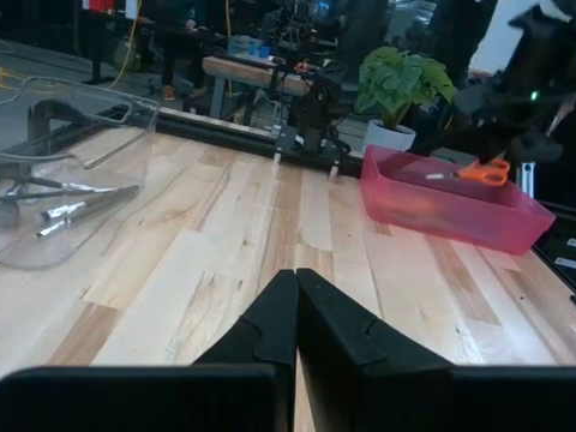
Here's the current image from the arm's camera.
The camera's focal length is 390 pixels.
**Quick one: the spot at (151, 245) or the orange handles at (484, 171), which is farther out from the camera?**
the orange handles at (484, 171)

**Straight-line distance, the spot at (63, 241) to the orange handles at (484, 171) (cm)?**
approx. 62.2 cm

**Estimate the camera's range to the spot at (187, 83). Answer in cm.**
approx. 381.2 cm

